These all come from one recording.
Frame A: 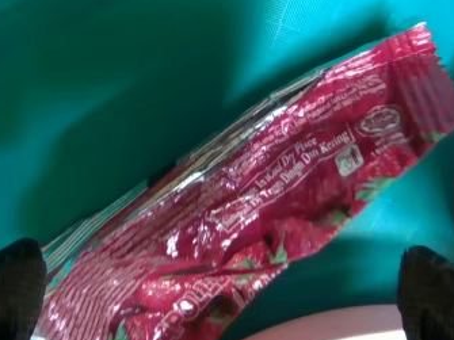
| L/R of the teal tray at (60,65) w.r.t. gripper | left |
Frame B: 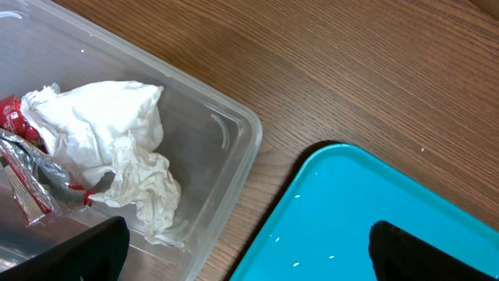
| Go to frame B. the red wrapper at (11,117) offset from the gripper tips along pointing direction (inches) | 6 |
